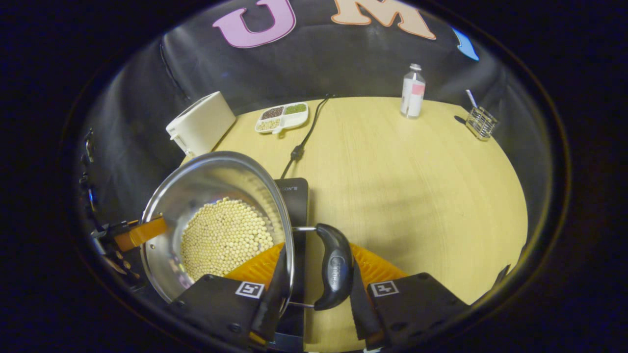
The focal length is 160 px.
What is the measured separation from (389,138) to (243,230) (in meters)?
0.37

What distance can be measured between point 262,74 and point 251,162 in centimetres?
49.7

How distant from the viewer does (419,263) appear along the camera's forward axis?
17.1cm

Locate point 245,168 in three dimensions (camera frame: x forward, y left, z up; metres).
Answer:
(0.165, 0.078, 0.016)

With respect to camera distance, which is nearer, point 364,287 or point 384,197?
point 364,287

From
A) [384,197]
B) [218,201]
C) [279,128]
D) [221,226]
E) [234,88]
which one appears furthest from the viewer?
[234,88]

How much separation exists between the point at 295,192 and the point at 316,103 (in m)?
0.43

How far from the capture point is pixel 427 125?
0.34 m

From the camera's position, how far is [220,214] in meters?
0.21

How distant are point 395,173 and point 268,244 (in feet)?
0.84

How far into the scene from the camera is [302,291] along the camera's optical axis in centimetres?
13.7

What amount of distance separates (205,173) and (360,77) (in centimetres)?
56.1

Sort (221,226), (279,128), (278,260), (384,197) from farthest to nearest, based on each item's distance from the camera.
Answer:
(279,128) → (384,197) → (221,226) → (278,260)

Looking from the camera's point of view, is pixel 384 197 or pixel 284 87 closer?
pixel 384 197

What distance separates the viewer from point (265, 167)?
0.34m

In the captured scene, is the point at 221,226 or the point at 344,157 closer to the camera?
the point at 221,226

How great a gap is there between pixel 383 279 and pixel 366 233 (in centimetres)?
15.6

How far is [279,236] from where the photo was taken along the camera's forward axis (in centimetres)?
17.0

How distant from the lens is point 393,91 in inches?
17.83

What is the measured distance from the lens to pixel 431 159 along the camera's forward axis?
277 millimetres

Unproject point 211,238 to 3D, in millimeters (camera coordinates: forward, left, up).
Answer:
(186, 155, -98)

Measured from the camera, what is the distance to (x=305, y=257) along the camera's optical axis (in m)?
0.16

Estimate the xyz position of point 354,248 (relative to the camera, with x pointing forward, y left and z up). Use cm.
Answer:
(12.4, -3.5, -6.7)
